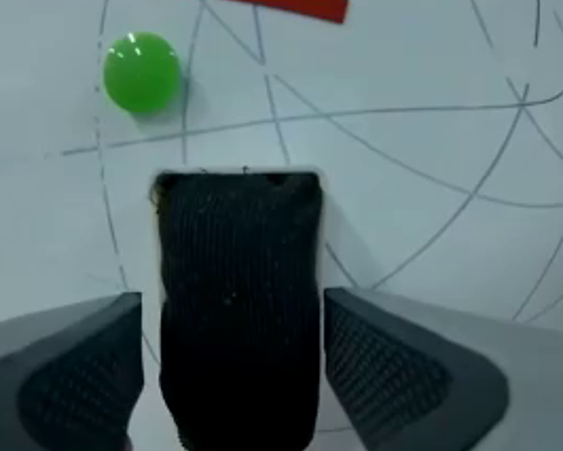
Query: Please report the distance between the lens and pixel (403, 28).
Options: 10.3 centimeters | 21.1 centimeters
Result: 10.3 centimeters
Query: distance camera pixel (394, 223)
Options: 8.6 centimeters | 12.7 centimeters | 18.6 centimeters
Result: 12.7 centimeters
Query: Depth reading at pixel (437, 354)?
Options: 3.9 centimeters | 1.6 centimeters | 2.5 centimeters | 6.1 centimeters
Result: 6.1 centimeters
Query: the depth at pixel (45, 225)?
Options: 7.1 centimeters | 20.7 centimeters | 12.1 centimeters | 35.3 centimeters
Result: 12.1 centimeters
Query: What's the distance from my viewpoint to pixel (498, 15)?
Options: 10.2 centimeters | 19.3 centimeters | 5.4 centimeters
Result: 10.2 centimeters
